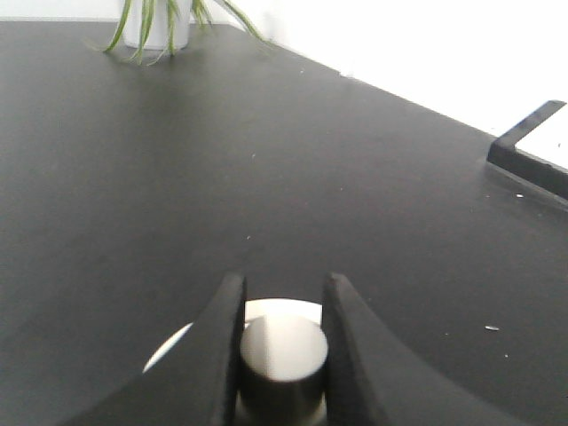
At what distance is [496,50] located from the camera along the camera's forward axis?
0.581 m

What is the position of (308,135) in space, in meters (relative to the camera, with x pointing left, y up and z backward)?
(-0.025, 0.080, -0.551)

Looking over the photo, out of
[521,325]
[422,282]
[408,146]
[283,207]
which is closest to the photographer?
[521,325]

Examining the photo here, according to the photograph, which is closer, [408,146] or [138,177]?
[138,177]

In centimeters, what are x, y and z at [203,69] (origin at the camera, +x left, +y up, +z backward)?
(16.3, 24.8, -83.6)

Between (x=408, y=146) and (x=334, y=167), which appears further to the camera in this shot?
(x=408, y=146)

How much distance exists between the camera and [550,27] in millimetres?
512

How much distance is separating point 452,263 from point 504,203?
0.436 feet

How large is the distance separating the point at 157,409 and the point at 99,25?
1367 mm

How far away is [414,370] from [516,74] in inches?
22.98

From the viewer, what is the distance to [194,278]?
28.7 centimetres

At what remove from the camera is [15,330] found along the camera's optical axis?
23.7 centimetres

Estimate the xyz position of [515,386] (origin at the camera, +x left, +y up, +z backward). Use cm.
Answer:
(-11.6, -9.7, -22.6)

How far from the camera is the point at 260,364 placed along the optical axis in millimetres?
99

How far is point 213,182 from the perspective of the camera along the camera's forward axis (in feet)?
1.362

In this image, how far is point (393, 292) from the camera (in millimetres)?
288

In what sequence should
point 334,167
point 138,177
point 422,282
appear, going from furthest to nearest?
point 334,167 → point 138,177 → point 422,282

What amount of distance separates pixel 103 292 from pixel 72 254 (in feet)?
0.167

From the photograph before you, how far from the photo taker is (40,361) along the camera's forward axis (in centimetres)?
22.0

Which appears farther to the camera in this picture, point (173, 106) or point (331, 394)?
point (173, 106)

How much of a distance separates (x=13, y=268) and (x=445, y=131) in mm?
520

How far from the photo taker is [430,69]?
0.692m

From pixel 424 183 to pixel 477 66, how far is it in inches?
10.57
